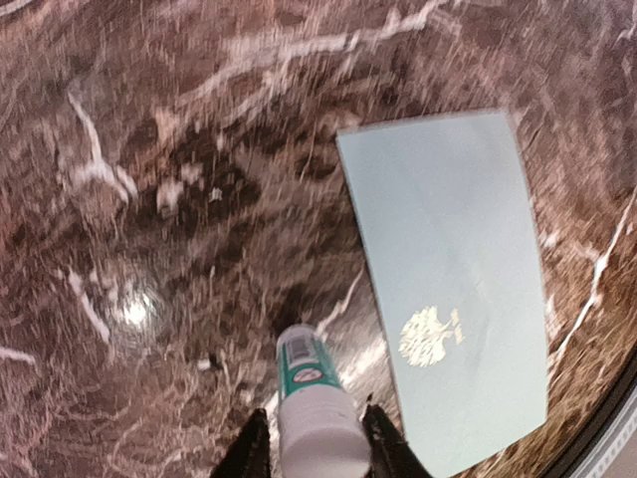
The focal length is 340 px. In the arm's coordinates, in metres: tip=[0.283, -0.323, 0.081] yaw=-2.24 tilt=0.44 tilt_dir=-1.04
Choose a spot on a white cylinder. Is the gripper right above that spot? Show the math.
White cylinder: pixel (323, 440)
Going straight down, the gripper lands at: (318, 421)
Gap right in the picture: about -0.002 m
Gap up in the picture: about 0.005 m, after correcting for the viewing angle (in raw pixels, the point is below the landing spot)
Picture right, in the arm's axes = (cos(yaw), sin(yaw)) = (cos(-2.24), sin(-2.24)) = (-0.620, -0.784)
Picture up, in the arm's axes = (-sin(yaw), cos(yaw)) = (0.784, -0.620)
Move = gap right * picture right + gap up * picture up = -0.002 * (-0.620, -0.784) + 0.005 * (0.784, -0.620) = (0.005, -0.002) m
Goal = tip + move = (0.283, -0.323) + (0.005, -0.002) = (0.288, -0.325) m
Distance to move = sqrt(0.005^2 + (-0.002)^2) = 0.005 m
Lined up (within 0.02 m)? 0.005 < 0.02, so yes
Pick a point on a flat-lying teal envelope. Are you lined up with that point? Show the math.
Flat-lying teal envelope: pixel (439, 184)
Going straight down, the gripper lands at: (318, 421)
Gap right in the picture: about 0.076 m
Gap up in the picture: about 0.081 m
Picture right, in the arm's axes = (cos(yaw), sin(yaw)) = (cos(-2.24), sin(-2.24)) = (-0.620, -0.784)
Picture up, in the arm's axes = (-sin(yaw), cos(yaw)) = (0.784, -0.620)
Move = gap right * picture right + gap up * picture up = 0.076 * (-0.620, -0.784) + 0.081 * (0.784, -0.620) = (0.016, -0.110) m
Goal = tip + move = (0.283, -0.323) + (0.016, -0.110) = (0.299, -0.433) m
Distance to move = sqrt(0.016^2 + (-0.110)^2) = 0.111 m
Lined up (within 0.02 m)? 0.111 >= 0.02, so no
